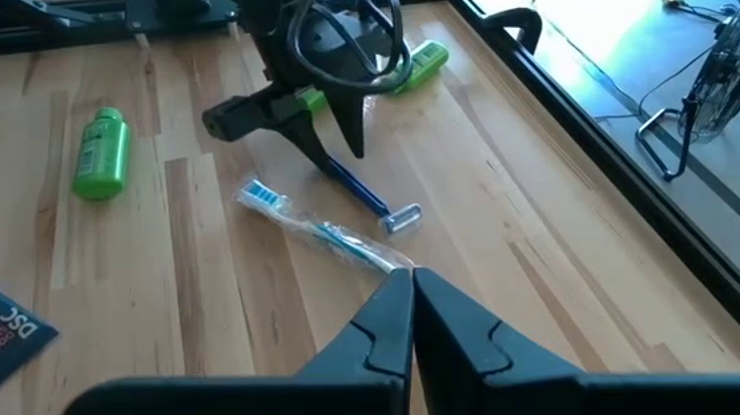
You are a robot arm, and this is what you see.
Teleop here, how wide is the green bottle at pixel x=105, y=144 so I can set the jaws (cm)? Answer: 3.8 centimeters
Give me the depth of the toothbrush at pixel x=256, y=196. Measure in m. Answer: 0.369 meters
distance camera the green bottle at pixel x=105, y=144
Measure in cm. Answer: 37.9 centimeters
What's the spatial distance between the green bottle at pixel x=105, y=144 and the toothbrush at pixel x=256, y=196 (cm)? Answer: 14.5 centimeters
